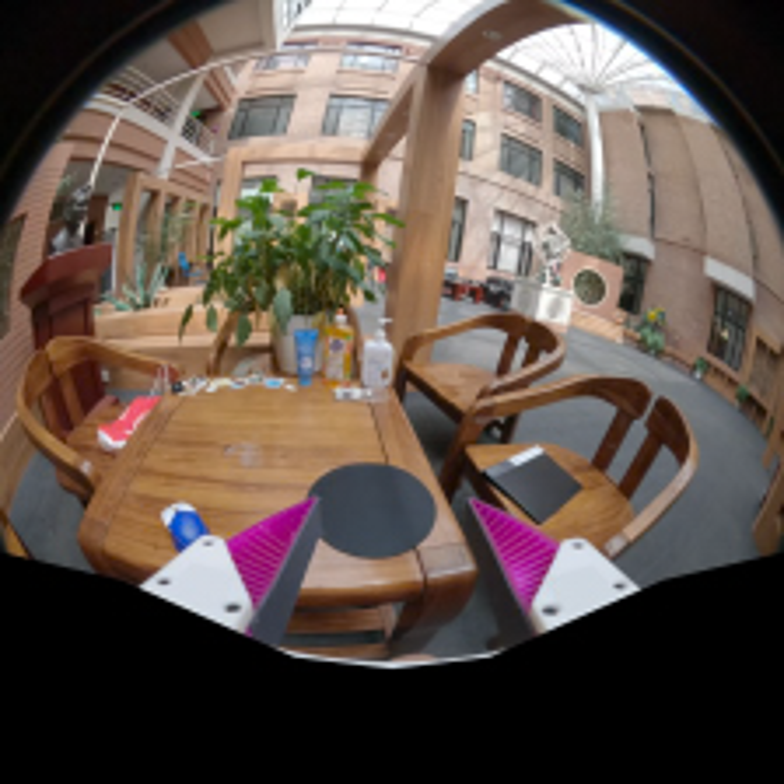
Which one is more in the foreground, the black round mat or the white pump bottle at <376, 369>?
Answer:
the black round mat
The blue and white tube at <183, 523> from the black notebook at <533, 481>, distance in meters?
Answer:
0.854m
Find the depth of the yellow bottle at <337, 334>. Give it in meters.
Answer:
0.801m
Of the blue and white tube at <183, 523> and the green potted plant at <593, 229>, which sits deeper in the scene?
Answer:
the green potted plant
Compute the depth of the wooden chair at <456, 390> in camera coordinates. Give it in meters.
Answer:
1.331m
